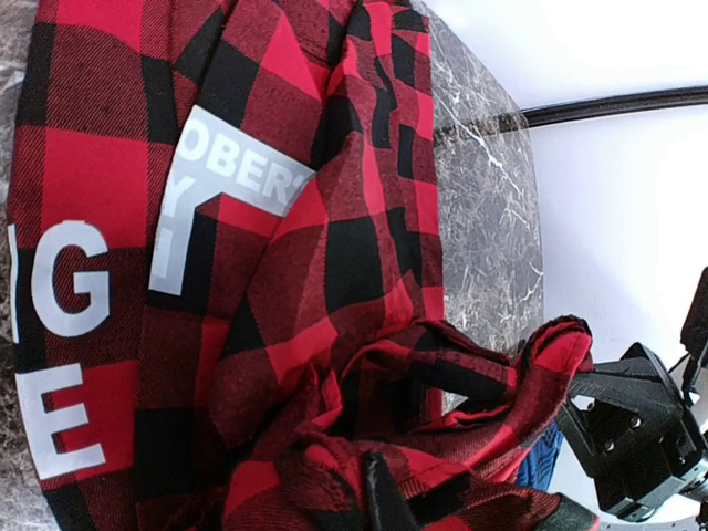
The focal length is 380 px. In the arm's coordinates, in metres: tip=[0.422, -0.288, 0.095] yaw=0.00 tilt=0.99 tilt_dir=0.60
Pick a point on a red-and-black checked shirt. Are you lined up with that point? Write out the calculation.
Red-and-black checked shirt: at (259, 392)
Spot straight below the gripper: (272, 439)
Gap right in the picture ≈ 0.004 m
Gap up in the picture ≈ 0.014 m
Picture right, in the arm's axes = (cos(yaw), sin(yaw)) = (cos(0.00), sin(0.00)) = (1.000, 0.000)
Picture up, in the arm's axes = (-sin(yaw), cos(yaw)) = (0.000, 1.000)
Move = gap right × picture right + gap up × picture up = 0.004 × (1.000, 0.000) + 0.014 × (0.000, 1.000) = (0.004, 0.014) m
New position = tip + move = (0.422, -0.288) + (0.004, 0.014) = (0.426, -0.274) m
Length of the move = √(0.004² + 0.014²) = 0.015 m
Lined up (within 0.02 m)? 0.015 < 0.02, so yes
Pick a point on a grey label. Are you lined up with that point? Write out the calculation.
Grey label: at (217, 160)
Spot straight below the gripper: (272, 439)
Gap right in the picture ≈ -0.002 m
Gap up in the picture ≈ 0.100 m
Picture right, in the arm's axes = (cos(yaw), sin(yaw)) = (cos(0.00), sin(0.00)) = (1.000, 0.000)
Picture up, in the arm's axes = (-sin(yaw), cos(yaw)) = (0.000, 1.000)
Move = gap right × picture right + gap up × picture up = -0.002 × (1.000, 0.000) + 0.100 × (0.000, 1.000) = (-0.002, 0.100) m
New position = tip + move = (0.422, -0.288) + (-0.002, 0.100) = (0.420, -0.188) m
Length of the move = √((-0.002)² + 0.100²) = 0.100 m
Lined up (within 0.02 m)? 0.100 ≥ 0.02, so no
